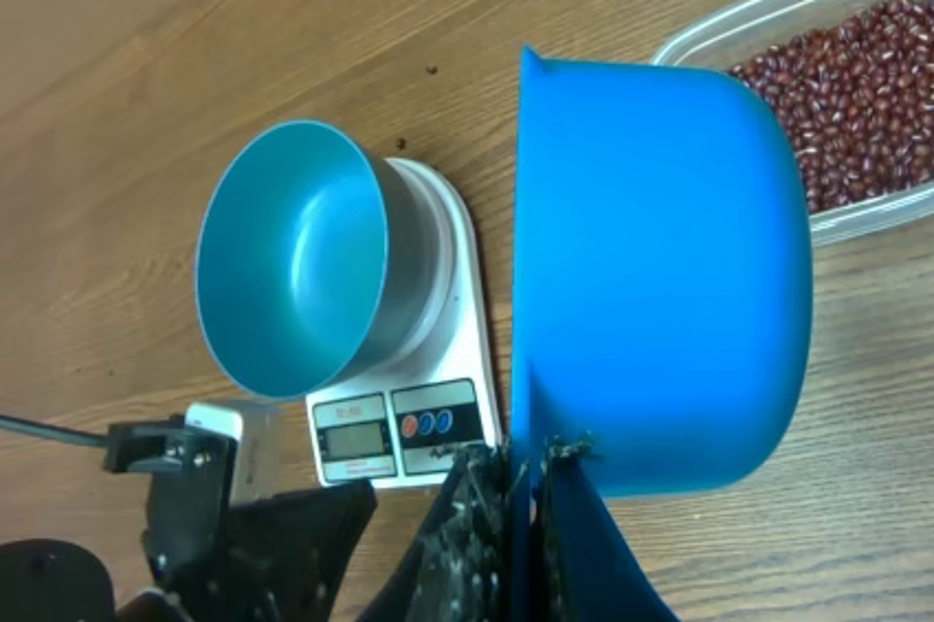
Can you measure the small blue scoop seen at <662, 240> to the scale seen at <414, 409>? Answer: Approximately 39.4 centimeters.
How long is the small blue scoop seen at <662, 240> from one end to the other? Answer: Looks like 6.4 centimeters.
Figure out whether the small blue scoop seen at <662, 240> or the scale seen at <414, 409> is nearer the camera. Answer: The small blue scoop sits closer.
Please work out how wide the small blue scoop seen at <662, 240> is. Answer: 4.2 centimeters
